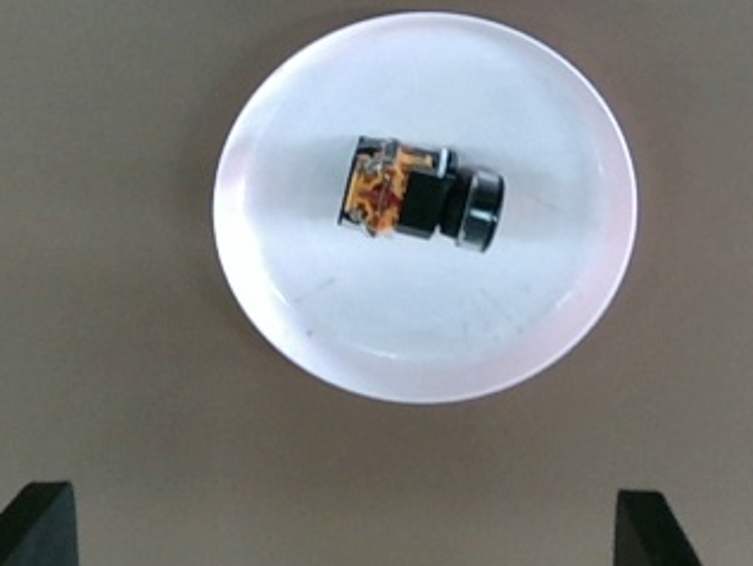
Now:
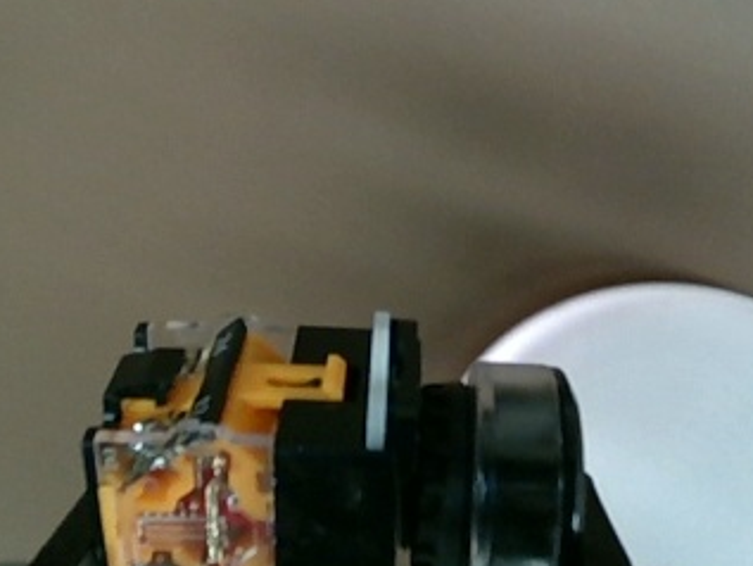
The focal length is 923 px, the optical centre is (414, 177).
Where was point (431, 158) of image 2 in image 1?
out of view
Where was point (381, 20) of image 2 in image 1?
out of view
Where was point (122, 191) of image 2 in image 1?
out of view
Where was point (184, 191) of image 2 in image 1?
out of view
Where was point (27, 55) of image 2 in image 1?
out of view
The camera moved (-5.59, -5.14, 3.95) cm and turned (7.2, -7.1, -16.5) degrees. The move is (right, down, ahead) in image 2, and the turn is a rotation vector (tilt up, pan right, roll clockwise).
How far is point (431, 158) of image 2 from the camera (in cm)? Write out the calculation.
In image 1: out of view, so can't triangulate
Depth ≈ 36.0 cm
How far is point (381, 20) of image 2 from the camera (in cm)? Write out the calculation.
In image 1: out of view, so can't triangulate
Depth ≈ 35.2 cm
